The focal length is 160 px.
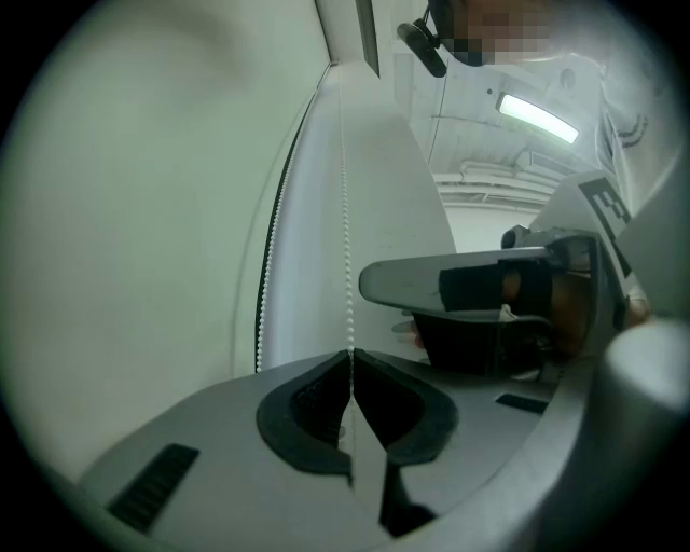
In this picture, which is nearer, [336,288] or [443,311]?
[443,311]

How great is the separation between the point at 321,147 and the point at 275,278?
25.2 centimetres

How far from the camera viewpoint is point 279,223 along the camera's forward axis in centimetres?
20.9

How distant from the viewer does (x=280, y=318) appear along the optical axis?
0.178 meters

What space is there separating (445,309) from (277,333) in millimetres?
170

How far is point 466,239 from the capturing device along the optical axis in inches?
62.94

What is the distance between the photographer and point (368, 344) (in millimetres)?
148

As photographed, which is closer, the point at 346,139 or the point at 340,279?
the point at 340,279

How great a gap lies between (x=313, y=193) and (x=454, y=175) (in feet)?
5.807

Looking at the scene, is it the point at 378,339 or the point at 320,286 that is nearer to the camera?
the point at 378,339

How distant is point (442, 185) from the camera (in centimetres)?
144.8

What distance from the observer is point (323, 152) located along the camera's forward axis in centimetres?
24.8

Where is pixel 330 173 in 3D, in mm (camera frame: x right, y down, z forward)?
(-24, -159, 230)

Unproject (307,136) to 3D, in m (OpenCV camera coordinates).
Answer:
(-0.077, -0.282, 0.269)

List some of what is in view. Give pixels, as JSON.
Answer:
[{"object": "chain", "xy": [345, 216]}]

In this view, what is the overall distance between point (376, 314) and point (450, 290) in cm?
9.7

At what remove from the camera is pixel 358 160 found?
0.226 m

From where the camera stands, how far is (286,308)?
0.181 metres
